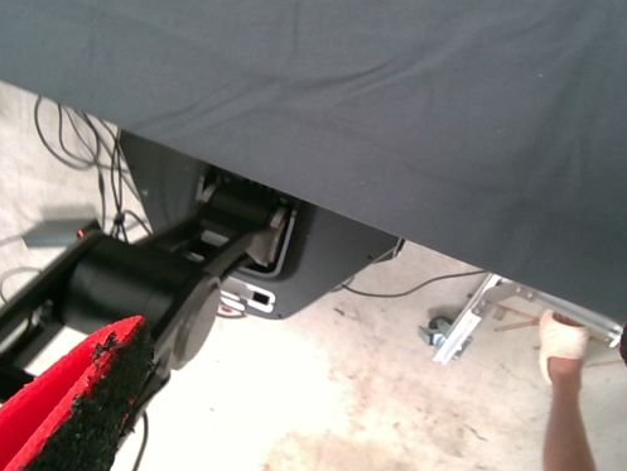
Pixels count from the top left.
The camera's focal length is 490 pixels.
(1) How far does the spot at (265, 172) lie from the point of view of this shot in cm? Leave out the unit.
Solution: 28.9
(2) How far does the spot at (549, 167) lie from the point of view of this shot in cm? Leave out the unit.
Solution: 24.6
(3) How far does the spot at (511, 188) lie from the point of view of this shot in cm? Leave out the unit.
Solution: 25.7
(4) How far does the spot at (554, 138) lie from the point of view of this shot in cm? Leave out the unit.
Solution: 23.9
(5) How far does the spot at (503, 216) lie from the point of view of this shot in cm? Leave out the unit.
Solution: 26.5
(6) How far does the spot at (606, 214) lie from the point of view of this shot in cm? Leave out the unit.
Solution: 24.9
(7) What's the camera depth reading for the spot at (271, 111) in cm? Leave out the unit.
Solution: 27.1
